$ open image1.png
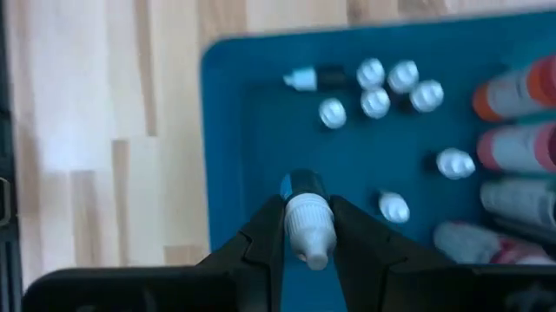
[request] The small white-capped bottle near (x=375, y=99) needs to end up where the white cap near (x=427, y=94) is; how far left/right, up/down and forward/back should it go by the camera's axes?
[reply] 38 mm right, 4 mm up, 0 mm forward
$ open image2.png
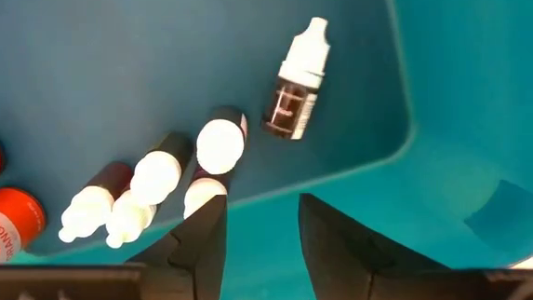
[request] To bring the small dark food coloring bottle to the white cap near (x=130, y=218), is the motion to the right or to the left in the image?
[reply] left
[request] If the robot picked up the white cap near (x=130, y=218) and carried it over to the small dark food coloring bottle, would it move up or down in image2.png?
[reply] up
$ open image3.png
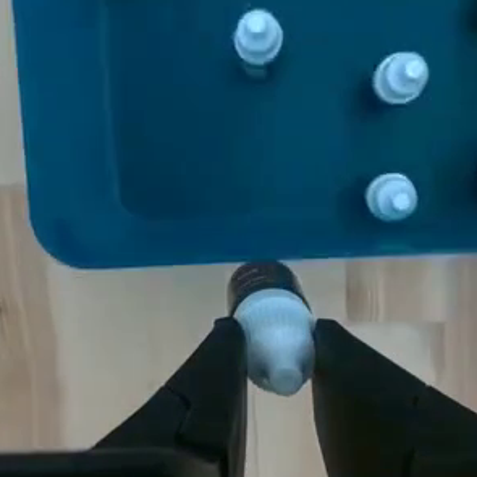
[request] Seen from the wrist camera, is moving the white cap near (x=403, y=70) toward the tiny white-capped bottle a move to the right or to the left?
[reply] left
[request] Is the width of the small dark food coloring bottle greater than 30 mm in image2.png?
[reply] nope
